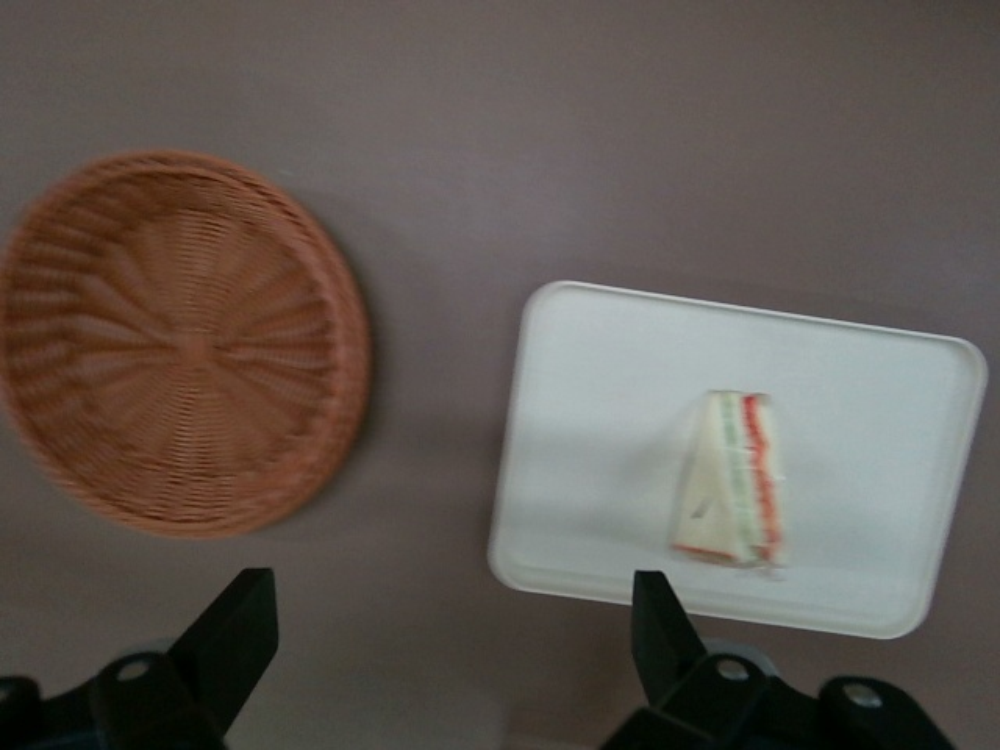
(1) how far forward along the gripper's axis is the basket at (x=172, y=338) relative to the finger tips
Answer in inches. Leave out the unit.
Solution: 13.5
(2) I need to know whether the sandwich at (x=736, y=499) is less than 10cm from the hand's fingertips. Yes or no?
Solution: No
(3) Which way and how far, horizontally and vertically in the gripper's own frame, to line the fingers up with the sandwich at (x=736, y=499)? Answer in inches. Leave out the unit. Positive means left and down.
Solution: -7.3, +3.1
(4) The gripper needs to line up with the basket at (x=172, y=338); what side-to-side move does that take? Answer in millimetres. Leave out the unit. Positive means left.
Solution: +258
